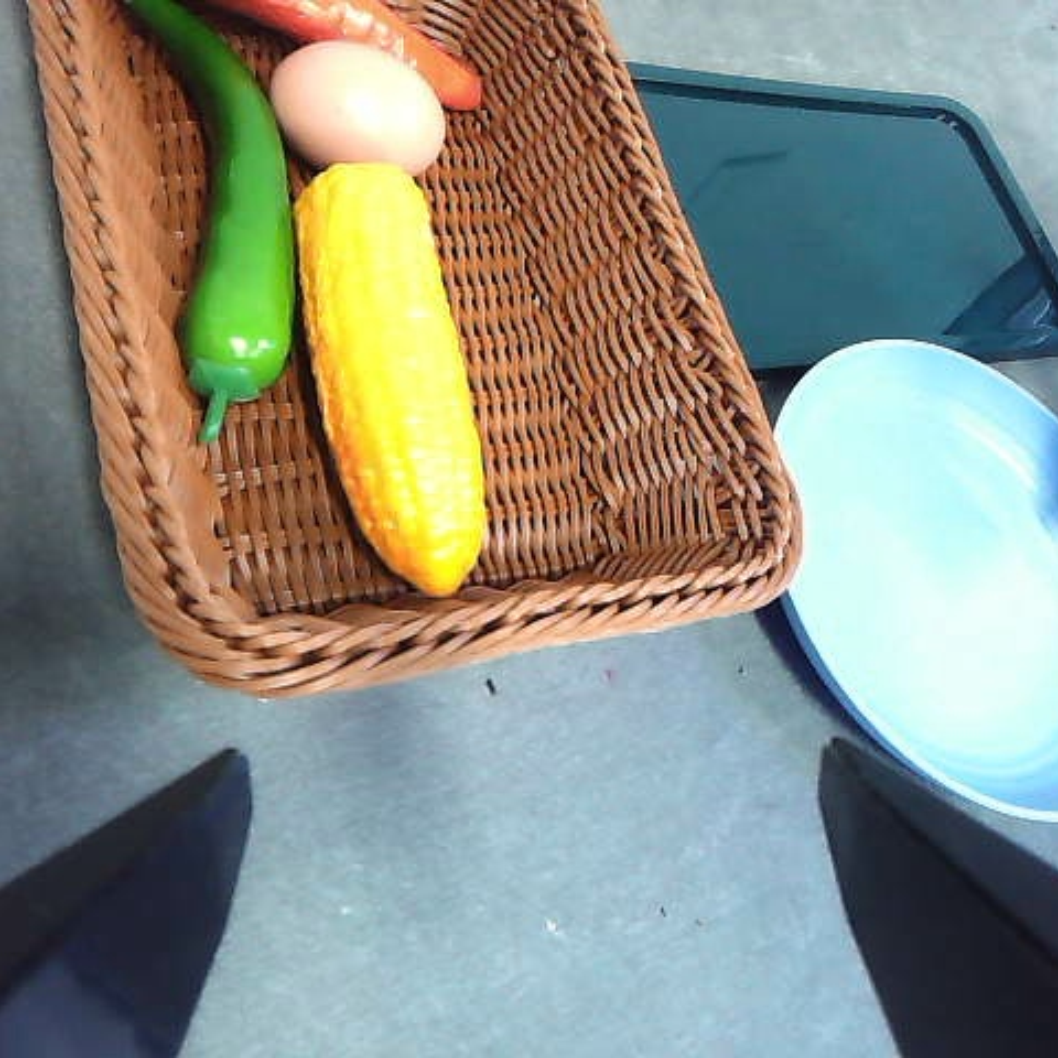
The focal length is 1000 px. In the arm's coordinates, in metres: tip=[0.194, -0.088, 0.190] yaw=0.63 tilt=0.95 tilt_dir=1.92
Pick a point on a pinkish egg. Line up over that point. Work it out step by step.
Pinkish egg: pixel (358, 104)
Where the gripper would land: (308, 966)
Gap right in the image ≈ -0.023 m (as if seen from straight overhead; perspective puts the point's pixel right of the landing spot)
Gap up in the image ≈ 0.253 m
Image right, in the arm's axes = (cos(yaw), sin(yaw)) = (cos(0.63), sin(0.63)) = (0.808, 0.589)
Image up, in the arm's axes = (-sin(yaw), cos(yaw)) = (-0.589, 0.808)
Move = gap right · image right + gap up · image up = -0.023 · (0.808, 0.589) + 0.253 · (-0.589, 0.808) = (-0.168, 0.191) m
Target = tip + move = (0.194, -0.088) + (-0.168, 0.191) = (0.026, 0.103) m
Length of the move = √((-0.168)² + 0.191²) = 0.254 m
Already lined up (within 0.02 m)? 0.254 ≥ 0.02, so no
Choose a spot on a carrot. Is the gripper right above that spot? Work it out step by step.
Carrot: pixel (371, 34)
Where the gripper would land: (308, 966)
Gap right in the image ≈ -0.022 m (as if seen from straight overhead; perspective puts the point's pixel right of the landing spot)
Gap up in the image ≈ 0.289 m
Image right, in the arm's axes = (cos(yaw), sin(yaw)) = (cos(0.63), sin(0.63)) = (0.808, 0.589)
Image up, in the arm's axes = (-sin(yaw), cos(yaw)) = (-0.589, 0.808)
Move = gap right · image right + gap up · image up = -0.022 · (0.808, 0.589) + 0.289 · (-0.589, 0.808) = (-0.188, 0.221) m
Target = tip + move = (0.194, -0.088) + (-0.188, 0.221) = (0.006, 0.133) m
Length of the move = √((-0.188)² + 0.221²) = 0.290 m
Lined up (within 0.02 m)? 0.290 ≥ 0.02, so no
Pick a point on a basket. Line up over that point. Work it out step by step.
Basket: pixel (699, 441)
Where the gripper would land: (308, 966)
Gap right in the image ≈ 0.102 m
Gap up in the image ≈ 0.156 m
Image right, in the arm's axes = (cos(yaw), sin(yaw)) = (cos(0.63), sin(0.63)) = (0.808, 0.589)
Image up, in the arm's axes = (-sin(yaw), cos(yaw)) = (-0.589, 0.808)
Move = gap right · image right + gap up · image up = 0.102 · (0.808, 0.589) + 0.156 · (-0.589, 0.808) = (-0.009, 0.186) m
Target = tip + move = (0.194, -0.088) + (-0.009, 0.186) = (0.185, 0.098) m
Length of the move = √((-0.009)² + 0.186²) = 0.186 m
Already lined up (within 0.02 m)? 0.186 ≥ 0.02, so no
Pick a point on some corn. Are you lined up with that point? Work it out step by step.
Corn: pixel (393, 375)
Where the gripper would land: (308, 966)
Gap right in the image ≈ -0.004 m
Gap up in the image ≈ 0.146 m
Image right, in the arm's axes = (cos(yaw), sin(yaw)) = (cos(0.63), sin(0.63)) = (0.808, 0.589)
Image up, in the arm's axes = (-sin(yaw), cos(yaw)) = (-0.589, 0.808)
Move = gap right · image right + gap up · image up = -0.004 · (0.808, 0.589) + 0.146 · (-0.589, 0.808) = (-0.089, 0.116) m
Target = tip + move = (0.194, -0.088) + (-0.089, 0.116) = (0.105, 0.028) m
Length of the move = √((-0.089)² + 0.116²) = 0.146 m
Lined up (within 0.02 m)? 0.146 ≥ 0.02, so no
